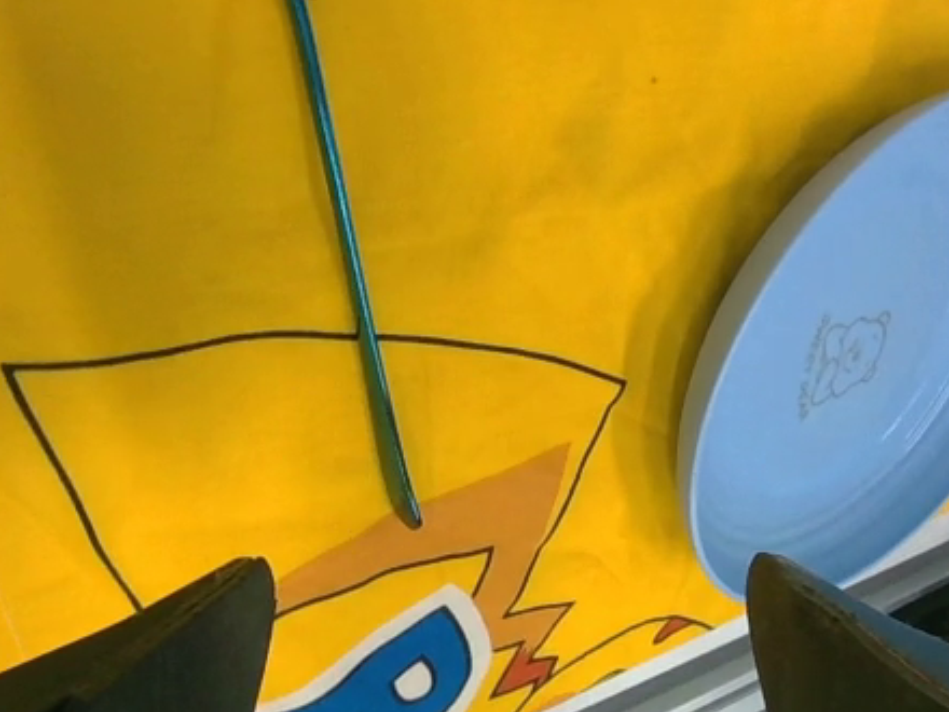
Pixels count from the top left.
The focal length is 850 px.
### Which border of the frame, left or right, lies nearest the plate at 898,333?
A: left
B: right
B: right

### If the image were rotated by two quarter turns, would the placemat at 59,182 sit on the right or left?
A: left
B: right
B: right

